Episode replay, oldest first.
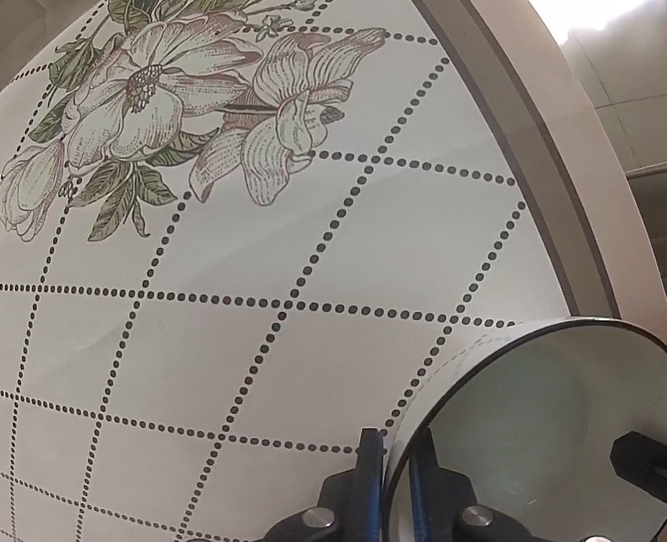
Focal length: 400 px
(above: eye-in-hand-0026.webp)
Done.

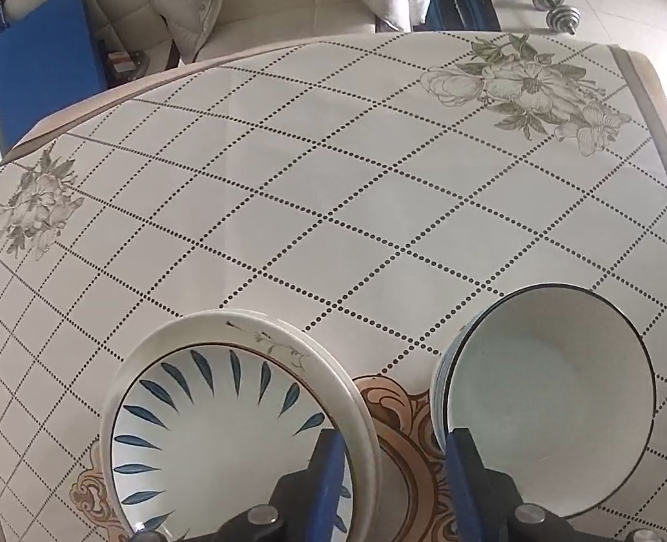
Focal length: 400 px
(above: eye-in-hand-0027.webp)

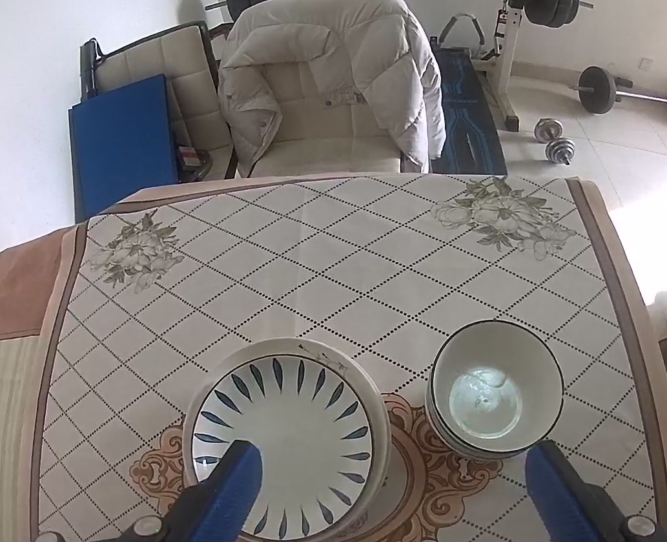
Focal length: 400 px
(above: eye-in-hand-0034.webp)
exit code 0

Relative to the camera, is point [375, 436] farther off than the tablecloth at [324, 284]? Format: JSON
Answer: {"result": false}
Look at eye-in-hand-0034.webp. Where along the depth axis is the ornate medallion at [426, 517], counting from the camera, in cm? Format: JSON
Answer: {"result_cm": 31.5}
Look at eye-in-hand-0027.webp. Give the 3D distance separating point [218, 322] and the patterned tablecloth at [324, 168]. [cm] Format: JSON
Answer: {"result_cm": 14.5}
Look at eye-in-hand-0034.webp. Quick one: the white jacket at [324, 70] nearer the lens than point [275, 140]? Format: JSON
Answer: {"result": true}
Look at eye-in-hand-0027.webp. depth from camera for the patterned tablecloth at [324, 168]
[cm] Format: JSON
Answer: {"result_cm": 30.9}
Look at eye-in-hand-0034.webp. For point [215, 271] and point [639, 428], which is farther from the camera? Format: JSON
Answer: {"result": "point [215, 271]"}
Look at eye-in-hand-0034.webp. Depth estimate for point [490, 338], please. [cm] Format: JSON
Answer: {"result_cm": 32.1}
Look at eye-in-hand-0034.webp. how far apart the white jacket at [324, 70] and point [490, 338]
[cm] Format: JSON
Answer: {"result_cm": 85.4}
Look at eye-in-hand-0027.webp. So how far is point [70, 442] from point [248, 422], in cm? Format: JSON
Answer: {"result_cm": 21.0}
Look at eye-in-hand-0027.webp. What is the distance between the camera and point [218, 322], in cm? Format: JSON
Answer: {"result_cm": 24.4}
